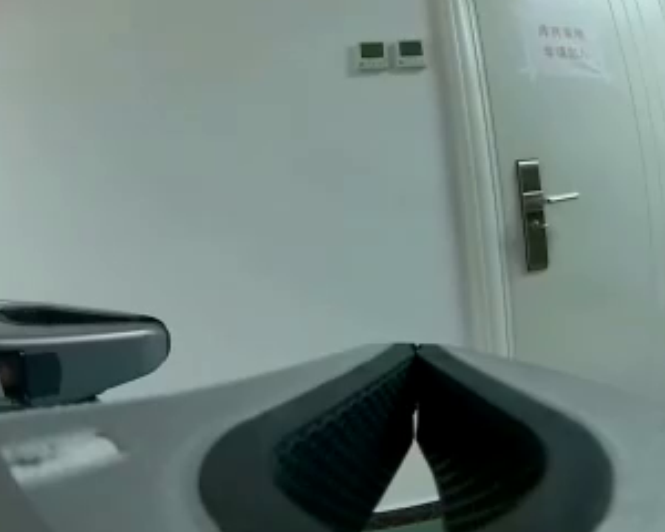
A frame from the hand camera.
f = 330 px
- distance camera the white door seen at (592, 271)
Answer in inches. Round it.
= 33
- what depth is the spot at (331, 231) at
Answer in inches. Round it.
= 34
- Compute the depth of the spot at (595, 213) in camera coordinates. Answer in inches. Round it.
= 32
- How far does the metal handle seen at (539, 211) lie from the point of view of this shot? Answer in inches. Round it.
= 32
- Camera-to-small sign seen at (559, 45) range? Answer in inches. Round it.
= 28
